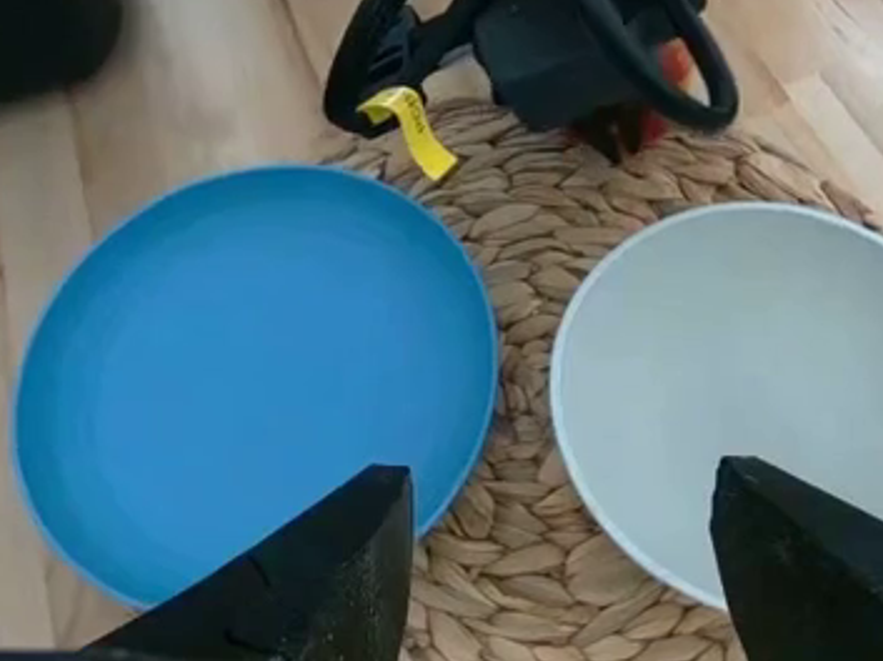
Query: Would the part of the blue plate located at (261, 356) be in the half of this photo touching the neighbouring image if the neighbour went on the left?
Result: yes
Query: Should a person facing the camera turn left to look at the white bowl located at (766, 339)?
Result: yes
